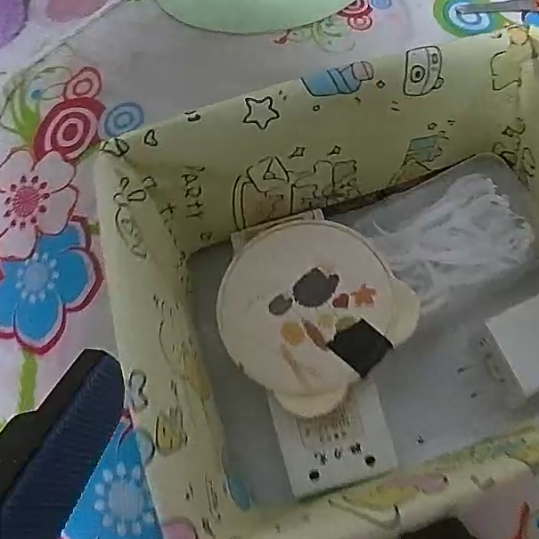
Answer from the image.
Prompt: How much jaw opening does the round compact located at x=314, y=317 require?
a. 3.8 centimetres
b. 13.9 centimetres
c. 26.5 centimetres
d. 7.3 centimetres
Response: d. 7.3 centimetres

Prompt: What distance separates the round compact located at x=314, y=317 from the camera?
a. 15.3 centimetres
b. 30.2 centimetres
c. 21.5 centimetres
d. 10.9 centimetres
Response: c. 21.5 centimetres

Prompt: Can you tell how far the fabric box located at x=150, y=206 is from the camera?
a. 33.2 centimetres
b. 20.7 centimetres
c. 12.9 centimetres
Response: b. 20.7 centimetres

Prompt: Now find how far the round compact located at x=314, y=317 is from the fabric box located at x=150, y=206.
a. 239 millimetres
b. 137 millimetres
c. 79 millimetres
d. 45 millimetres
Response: c. 79 millimetres

